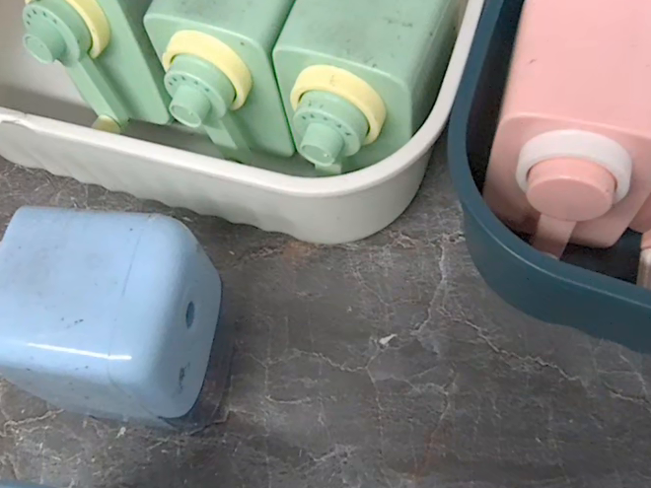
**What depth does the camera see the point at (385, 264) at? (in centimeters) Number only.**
28.5

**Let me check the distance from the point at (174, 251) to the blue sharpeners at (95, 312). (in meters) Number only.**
0.030

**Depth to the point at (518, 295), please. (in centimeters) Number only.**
24.6

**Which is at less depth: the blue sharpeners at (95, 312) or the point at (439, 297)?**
blue sharpeners at (95, 312)

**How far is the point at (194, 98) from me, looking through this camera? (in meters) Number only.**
0.253

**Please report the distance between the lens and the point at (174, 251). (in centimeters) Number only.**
21.0

